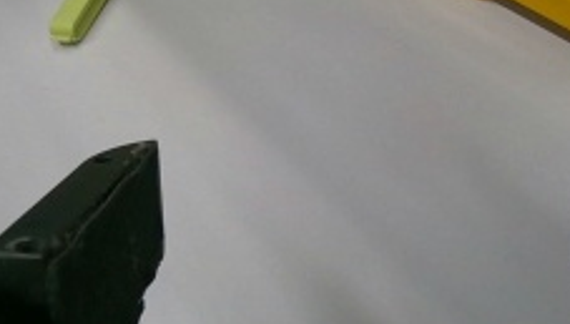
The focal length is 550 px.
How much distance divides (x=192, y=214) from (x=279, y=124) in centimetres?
4.8

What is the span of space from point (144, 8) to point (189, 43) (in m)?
0.040

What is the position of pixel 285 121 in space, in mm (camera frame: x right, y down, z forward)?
(0, -16, 213)

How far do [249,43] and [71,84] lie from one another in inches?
3.22

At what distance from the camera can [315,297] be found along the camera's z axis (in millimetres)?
170

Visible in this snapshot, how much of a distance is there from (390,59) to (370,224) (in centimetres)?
7.8

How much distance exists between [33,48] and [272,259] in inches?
6.70

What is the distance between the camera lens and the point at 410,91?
210 mm

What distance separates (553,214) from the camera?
0.559ft

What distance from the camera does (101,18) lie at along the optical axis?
27.3 centimetres

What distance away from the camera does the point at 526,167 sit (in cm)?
18.2

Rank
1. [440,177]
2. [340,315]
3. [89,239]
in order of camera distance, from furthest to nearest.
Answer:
[440,177] → [340,315] → [89,239]

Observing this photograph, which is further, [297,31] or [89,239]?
[297,31]

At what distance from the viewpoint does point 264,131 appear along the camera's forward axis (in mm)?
212

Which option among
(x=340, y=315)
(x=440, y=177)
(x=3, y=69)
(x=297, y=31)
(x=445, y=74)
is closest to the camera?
(x=340, y=315)

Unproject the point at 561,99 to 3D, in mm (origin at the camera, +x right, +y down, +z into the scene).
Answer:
(102, -23, 195)

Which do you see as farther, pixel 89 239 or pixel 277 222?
pixel 277 222

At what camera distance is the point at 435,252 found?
0.561 ft

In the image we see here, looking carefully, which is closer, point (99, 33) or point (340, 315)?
point (340, 315)

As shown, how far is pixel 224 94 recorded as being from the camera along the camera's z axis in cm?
22.7

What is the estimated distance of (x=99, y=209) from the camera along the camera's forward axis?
73 mm

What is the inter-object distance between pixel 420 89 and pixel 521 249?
74mm

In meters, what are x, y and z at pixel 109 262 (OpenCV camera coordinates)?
(-0.023, 0.013, 0.075)
